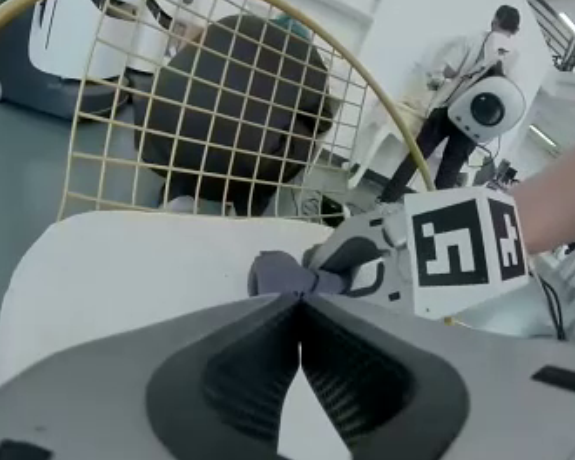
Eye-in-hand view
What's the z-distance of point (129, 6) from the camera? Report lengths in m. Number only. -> 0.97
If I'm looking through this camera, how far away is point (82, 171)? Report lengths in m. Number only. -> 0.96
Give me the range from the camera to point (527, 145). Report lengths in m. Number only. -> 3.17
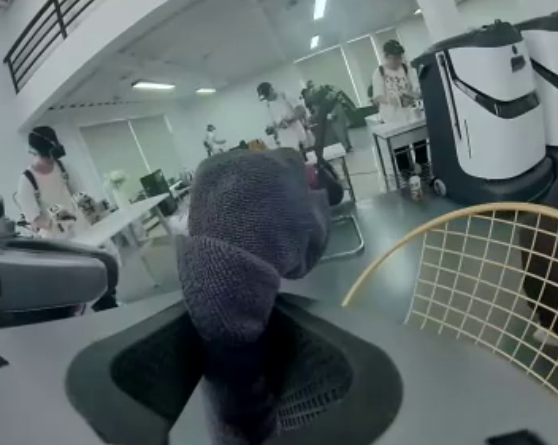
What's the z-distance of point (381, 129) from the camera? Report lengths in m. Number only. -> 2.21
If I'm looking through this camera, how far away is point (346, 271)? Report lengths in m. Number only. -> 1.46
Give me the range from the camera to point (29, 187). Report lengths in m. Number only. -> 1.04
